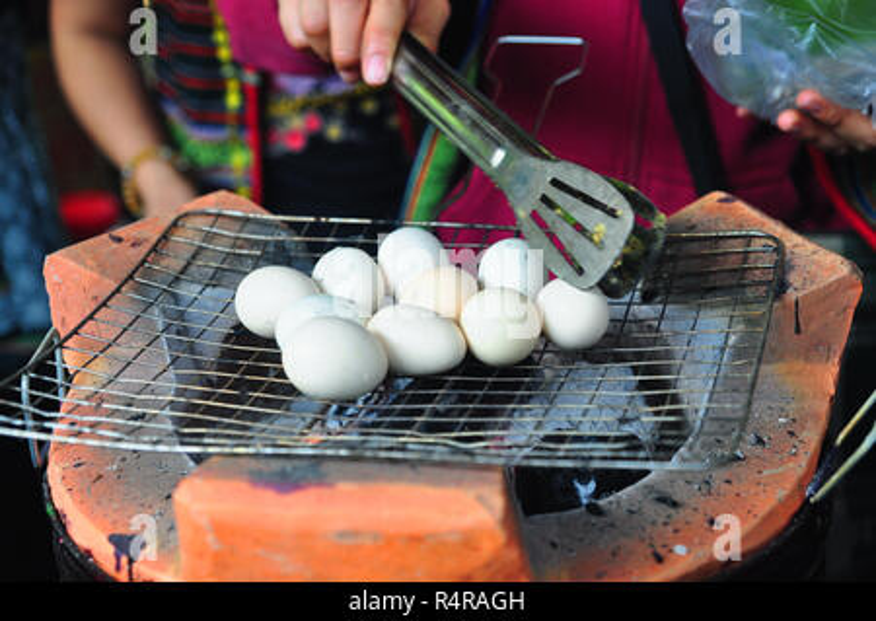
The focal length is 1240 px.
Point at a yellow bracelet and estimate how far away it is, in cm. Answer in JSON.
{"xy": [135, 166], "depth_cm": 98.5}
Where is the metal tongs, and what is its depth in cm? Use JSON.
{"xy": [536, 180], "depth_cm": 61.1}
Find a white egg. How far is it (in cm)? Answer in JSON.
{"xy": [333, 359], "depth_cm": 58.2}
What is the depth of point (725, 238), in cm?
67.6
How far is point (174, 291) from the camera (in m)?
0.67
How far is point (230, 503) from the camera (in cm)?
50.1
